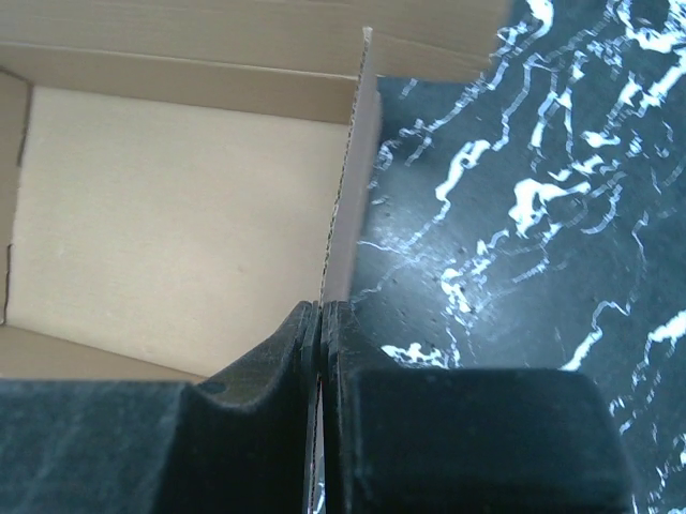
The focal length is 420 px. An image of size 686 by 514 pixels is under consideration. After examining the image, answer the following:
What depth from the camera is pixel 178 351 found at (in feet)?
1.007

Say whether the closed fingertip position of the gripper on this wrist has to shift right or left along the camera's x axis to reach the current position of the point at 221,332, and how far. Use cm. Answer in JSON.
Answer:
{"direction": "left", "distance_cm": 8.0}

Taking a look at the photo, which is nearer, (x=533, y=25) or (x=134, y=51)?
(x=134, y=51)

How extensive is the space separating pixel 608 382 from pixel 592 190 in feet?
0.431

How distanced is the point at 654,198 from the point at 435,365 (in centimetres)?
18.7

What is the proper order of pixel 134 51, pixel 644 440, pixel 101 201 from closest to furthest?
pixel 134 51 < pixel 644 440 < pixel 101 201

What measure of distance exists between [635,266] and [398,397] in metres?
0.316

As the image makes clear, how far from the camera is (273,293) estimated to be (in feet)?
0.982

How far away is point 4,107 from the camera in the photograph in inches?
11.82

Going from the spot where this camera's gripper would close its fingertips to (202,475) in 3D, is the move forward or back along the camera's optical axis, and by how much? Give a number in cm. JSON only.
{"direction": "back", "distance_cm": 11.3}

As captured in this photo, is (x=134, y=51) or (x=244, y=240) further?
(x=244, y=240)

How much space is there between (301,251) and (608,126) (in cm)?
22.9

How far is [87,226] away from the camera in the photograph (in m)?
0.314

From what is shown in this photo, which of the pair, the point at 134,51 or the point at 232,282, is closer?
the point at 134,51

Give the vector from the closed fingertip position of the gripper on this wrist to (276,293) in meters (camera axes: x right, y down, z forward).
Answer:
(-0.040, 0.007, 0.150)

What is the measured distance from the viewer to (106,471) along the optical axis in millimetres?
29

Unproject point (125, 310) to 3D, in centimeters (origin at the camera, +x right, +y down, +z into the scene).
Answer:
(-16.2, 3.6, 31.1)

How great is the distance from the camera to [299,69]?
0.721 feet

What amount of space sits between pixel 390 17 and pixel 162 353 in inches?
10.43

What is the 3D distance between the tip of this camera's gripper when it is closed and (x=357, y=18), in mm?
123

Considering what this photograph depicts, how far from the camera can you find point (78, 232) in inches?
12.38

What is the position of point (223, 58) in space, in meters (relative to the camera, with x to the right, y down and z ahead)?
(-0.065, -0.109, 0.224)

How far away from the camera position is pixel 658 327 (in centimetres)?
28.0

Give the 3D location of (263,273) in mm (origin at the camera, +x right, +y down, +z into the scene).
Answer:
(-57, 9, 300)

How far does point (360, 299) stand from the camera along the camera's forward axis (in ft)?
0.980

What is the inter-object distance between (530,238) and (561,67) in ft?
0.399

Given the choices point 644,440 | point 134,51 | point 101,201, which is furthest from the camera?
point 101,201
